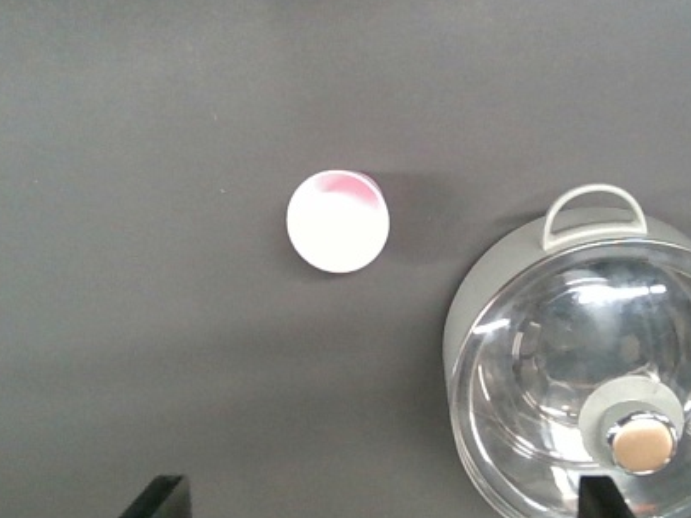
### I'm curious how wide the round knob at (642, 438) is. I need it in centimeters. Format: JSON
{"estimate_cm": 4}

